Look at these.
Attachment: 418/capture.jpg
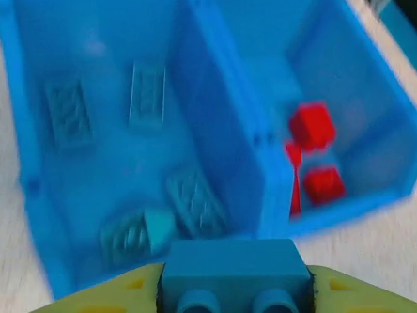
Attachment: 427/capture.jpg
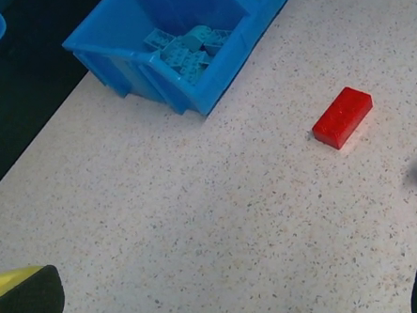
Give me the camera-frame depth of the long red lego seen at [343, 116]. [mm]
~368 millimeters
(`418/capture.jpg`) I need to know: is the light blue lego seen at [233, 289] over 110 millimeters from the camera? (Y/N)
N
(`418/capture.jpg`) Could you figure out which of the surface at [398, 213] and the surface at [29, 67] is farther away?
the surface at [398, 213]
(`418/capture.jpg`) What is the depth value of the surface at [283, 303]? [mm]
~73 millimeters
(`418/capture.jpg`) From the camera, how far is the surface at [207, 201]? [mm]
~322 millimeters
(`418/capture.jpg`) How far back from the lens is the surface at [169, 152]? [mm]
~356 millimeters
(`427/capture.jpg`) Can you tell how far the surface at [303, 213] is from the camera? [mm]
~354 millimeters
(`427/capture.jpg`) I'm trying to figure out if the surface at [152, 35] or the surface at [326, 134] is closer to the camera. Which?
the surface at [326, 134]
